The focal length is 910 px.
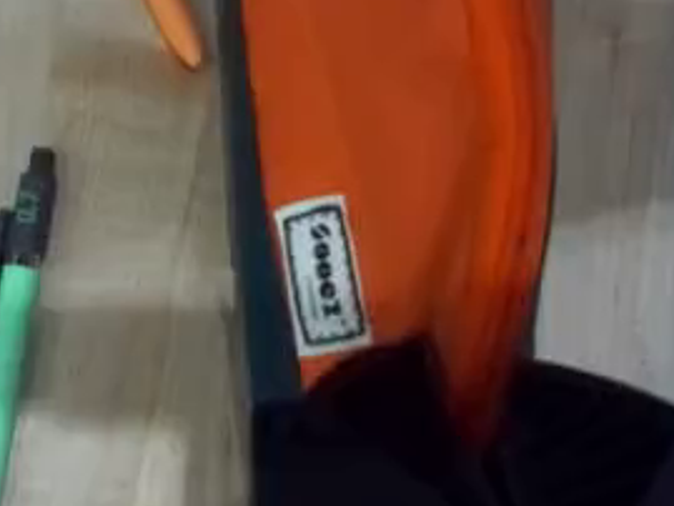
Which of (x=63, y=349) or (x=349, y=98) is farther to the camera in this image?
(x=63, y=349)

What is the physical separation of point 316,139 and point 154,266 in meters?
0.069

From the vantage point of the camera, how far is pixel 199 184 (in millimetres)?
263

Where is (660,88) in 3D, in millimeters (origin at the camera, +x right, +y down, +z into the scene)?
(98, -50, 299)

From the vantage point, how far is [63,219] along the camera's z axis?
0.253 meters

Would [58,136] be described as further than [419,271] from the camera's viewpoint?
Yes

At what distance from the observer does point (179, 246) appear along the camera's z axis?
258 mm

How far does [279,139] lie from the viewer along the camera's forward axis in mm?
222

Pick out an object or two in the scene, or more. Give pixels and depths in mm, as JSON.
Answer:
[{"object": "small white label", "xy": [319, 271], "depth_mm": 214}]

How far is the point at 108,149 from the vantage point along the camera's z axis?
0.259 m

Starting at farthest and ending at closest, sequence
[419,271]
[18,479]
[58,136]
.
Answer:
[58,136]
[18,479]
[419,271]

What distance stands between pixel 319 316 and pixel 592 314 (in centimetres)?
10.3

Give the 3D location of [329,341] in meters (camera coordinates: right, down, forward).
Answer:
(-0.002, 0.021, 0.212)

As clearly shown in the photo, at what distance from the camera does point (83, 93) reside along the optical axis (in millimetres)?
261

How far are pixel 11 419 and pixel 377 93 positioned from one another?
12.7cm

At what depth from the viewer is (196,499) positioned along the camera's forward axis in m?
0.245

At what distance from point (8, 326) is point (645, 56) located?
0.685 ft

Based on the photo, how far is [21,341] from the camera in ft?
0.780
